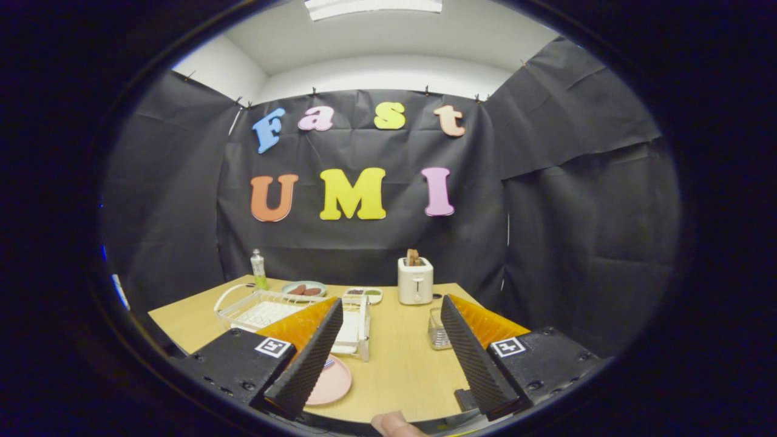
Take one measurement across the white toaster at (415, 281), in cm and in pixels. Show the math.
Real size ≈ 12.3 cm
Opposite edges: (398, 281), (433, 281)
Size in pixels = 433 − 398 = 35 px
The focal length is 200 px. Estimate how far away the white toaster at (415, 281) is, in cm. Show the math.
Depth = focal length × real size ÷ size in pixels = 200 × 12.3 ÷ 35 = 70.3 cm
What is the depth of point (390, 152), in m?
1.009
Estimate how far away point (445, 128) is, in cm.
102.7
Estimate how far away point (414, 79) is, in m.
1.036
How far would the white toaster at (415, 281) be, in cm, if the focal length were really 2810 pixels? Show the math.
Depth = focal length × real size ÷ size in pixels = 2810 × 12.3 ÷ 35 = 987.5 cm
